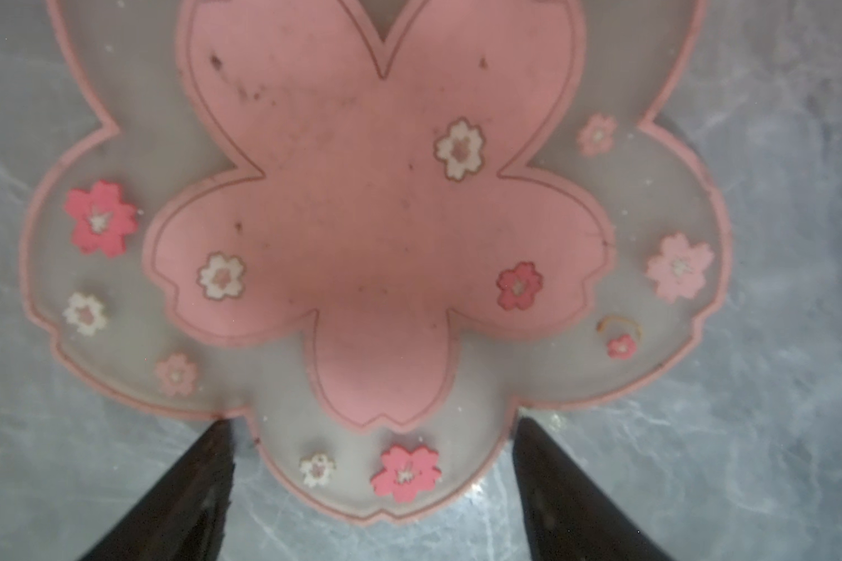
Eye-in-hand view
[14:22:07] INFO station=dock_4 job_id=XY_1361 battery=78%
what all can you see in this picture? a flower-shaped coaster on a grey mottled surface, with two dark gripper fingers at the bottom edge.
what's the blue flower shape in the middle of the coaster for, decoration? it's pink, not blue, and looks decorative
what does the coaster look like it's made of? it seems to be made of soft rubber or silicone.
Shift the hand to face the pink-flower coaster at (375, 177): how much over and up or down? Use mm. 1 millimeter to the right and 61 millimeters up
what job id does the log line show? the job id in the log is XY_1361.
